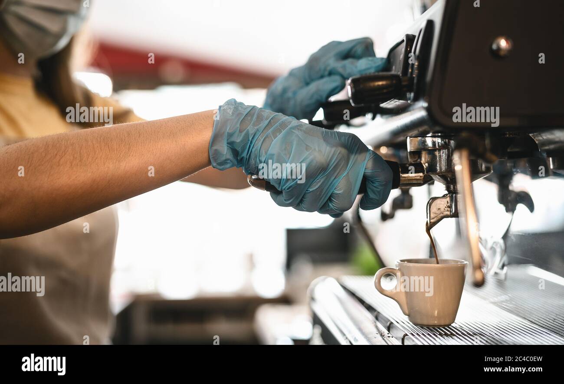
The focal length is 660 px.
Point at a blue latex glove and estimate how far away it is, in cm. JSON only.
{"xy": [304, 153], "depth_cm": 62.0}
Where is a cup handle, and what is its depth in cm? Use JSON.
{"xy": [392, 292], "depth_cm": 65.4}
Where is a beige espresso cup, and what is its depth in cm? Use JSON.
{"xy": [426, 289], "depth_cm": 62.2}
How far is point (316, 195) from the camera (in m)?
0.638
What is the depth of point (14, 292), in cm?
88.7
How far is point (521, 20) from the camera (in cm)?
52.9
